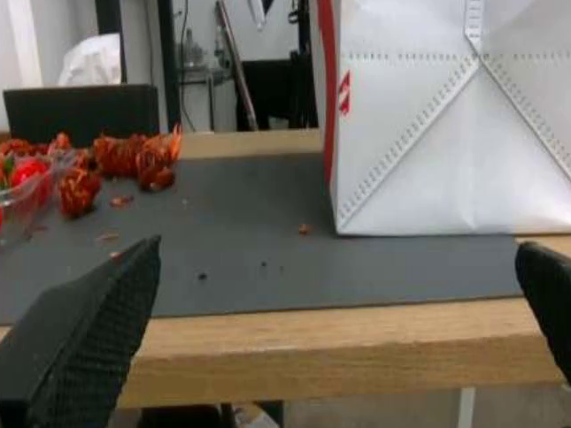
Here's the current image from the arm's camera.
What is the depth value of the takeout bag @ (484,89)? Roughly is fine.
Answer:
289 mm
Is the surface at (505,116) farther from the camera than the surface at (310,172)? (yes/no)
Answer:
no
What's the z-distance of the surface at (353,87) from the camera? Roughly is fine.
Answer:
292 mm
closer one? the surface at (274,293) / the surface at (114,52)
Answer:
the surface at (274,293)
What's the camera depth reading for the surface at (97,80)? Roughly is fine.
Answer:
765 mm
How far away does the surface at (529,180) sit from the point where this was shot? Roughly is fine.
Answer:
291 mm
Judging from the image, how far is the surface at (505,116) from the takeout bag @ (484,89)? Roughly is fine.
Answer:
20 mm
